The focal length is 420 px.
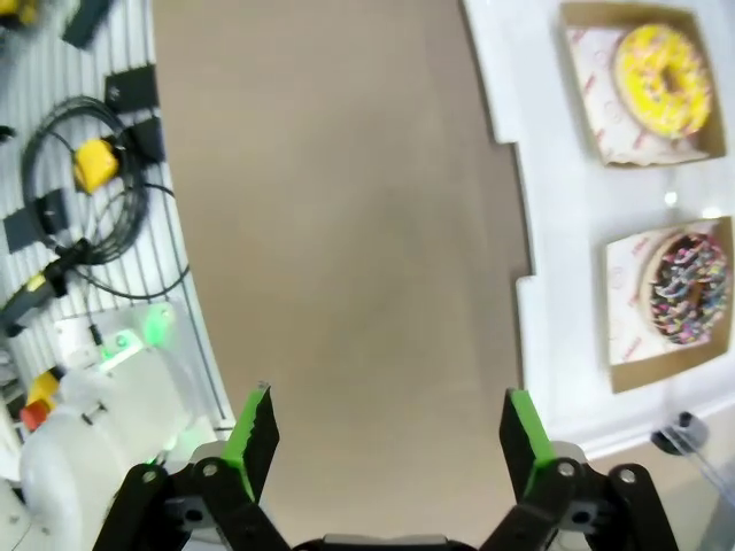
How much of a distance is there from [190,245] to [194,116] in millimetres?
106

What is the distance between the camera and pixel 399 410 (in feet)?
1.13

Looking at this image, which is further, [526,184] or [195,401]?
[195,401]

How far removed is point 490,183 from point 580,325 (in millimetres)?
138

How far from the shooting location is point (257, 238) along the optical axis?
1.044 ft

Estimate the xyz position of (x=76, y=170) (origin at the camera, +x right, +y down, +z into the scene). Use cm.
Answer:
(-36.9, -14.2, 42.1)

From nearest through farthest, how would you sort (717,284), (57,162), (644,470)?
(644,470), (717,284), (57,162)

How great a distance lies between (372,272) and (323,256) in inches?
1.57

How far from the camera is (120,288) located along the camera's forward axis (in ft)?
1.61

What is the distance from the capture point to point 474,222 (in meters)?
0.30

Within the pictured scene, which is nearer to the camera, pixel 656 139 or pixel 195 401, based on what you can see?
pixel 656 139

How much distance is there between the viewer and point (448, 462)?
35.3 centimetres

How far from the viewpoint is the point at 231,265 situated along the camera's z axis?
1.065 feet

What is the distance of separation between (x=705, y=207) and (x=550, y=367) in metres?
0.21

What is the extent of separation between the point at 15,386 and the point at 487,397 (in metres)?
0.78

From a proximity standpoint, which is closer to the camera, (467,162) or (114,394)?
(467,162)

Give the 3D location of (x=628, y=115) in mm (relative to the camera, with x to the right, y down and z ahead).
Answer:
(207, -134, 268)

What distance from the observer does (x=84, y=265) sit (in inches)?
18.82

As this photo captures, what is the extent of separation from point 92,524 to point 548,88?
0.54 meters

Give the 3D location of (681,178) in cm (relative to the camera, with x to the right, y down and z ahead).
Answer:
(26.7, -9.0, 27.7)

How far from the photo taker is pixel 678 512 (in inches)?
14.44

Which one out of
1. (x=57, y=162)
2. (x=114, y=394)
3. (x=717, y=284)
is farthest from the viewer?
(x=57, y=162)

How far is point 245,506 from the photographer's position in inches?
3.14
